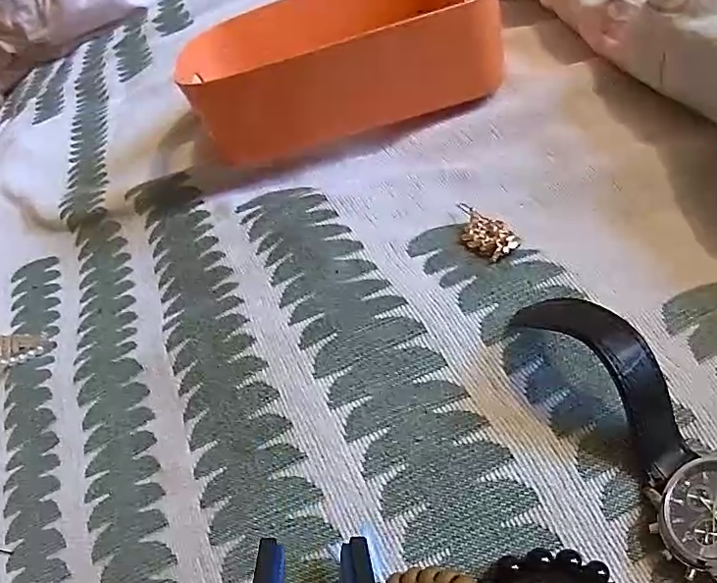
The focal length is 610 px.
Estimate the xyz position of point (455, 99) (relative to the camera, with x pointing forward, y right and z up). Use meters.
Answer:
(0.344, 0.057, 0.114)

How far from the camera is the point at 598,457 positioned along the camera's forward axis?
0.18 m

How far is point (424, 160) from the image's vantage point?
12.94 inches

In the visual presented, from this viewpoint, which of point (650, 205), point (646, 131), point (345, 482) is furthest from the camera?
point (646, 131)

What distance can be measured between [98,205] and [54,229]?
0.208ft

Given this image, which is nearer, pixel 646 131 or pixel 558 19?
pixel 646 131

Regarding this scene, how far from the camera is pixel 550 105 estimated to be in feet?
1.08

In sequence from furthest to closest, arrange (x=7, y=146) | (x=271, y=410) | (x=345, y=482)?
(x=7, y=146)
(x=271, y=410)
(x=345, y=482)

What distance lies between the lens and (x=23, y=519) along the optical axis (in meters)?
0.25

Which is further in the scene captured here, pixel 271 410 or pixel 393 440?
pixel 271 410

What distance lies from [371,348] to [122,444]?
126 millimetres

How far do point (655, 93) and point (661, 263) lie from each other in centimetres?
13.6

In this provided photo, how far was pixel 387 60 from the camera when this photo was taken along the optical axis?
1.028 ft

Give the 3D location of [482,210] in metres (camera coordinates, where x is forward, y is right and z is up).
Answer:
(0.289, 0.059, 0.040)

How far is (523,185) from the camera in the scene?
0.29 m

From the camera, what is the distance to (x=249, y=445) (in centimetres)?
22.4

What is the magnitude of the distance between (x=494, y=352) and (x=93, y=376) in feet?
0.68

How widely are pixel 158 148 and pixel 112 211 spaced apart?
82 mm

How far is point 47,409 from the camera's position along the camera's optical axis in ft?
0.98

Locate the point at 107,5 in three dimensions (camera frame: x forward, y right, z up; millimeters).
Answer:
(766, -347, 434)

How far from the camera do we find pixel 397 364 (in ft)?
0.75

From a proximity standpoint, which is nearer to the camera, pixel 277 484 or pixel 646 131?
pixel 277 484

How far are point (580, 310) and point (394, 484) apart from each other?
0.08m
